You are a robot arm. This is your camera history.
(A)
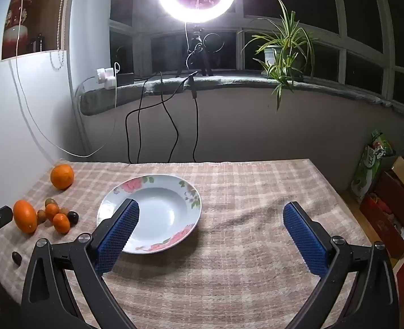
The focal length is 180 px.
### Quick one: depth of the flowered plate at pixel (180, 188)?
12.4 in

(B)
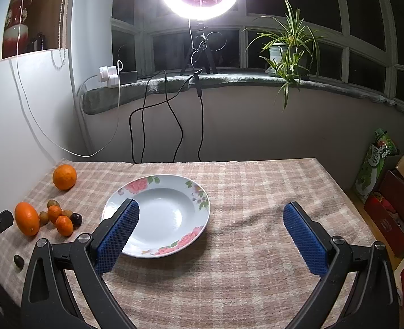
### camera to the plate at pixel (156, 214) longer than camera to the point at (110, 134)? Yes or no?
no

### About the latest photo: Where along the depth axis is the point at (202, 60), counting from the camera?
18.4 in

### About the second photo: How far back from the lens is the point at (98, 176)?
15.3 in

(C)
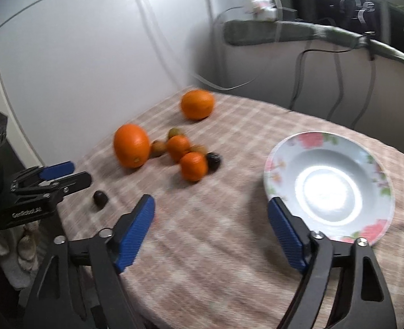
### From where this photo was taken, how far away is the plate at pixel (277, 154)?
7.9 in

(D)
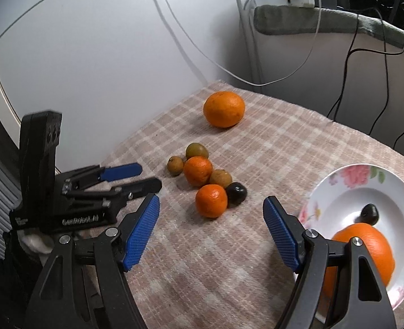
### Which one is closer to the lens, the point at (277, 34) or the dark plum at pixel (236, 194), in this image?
the dark plum at pixel (236, 194)

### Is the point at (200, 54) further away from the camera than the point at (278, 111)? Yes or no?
yes

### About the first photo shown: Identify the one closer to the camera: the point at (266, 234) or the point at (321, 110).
the point at (266, 234)

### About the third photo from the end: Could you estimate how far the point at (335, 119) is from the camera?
17.8 in

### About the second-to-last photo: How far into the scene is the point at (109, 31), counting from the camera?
10.5 in

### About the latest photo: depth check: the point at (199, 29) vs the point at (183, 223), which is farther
the point at (199, 29)

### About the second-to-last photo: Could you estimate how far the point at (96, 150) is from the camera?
13.3 in

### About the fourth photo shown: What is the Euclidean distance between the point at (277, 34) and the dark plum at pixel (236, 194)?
16.5 in

